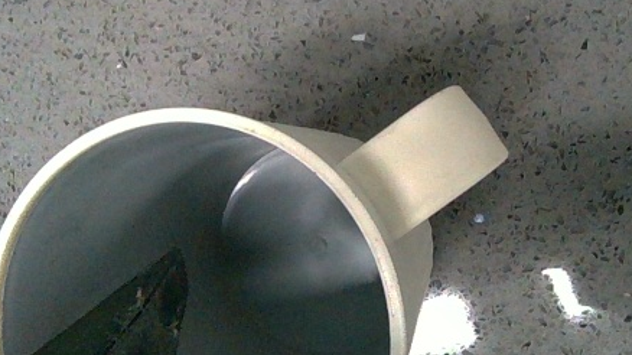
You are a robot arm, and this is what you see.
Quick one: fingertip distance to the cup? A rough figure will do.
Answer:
The distance separating the cup from the fingertips is 102 mm.
